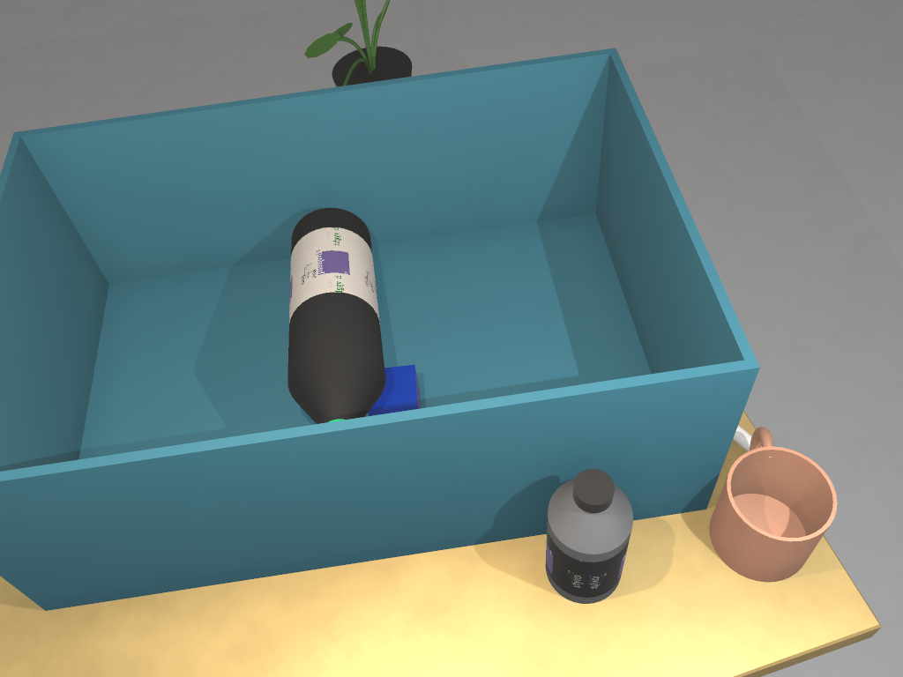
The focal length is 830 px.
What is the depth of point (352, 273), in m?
0.810
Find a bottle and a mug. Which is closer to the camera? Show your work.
Bottle: pixel (587, 537), depth ≈ 61.9 cm
Mug: pixel (775, 508), depth ≈ 74.1 cm
Depths: 61.9 < 74.1
Answer: bottle
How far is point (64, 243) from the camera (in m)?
0.870
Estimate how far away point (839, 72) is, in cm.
236.5
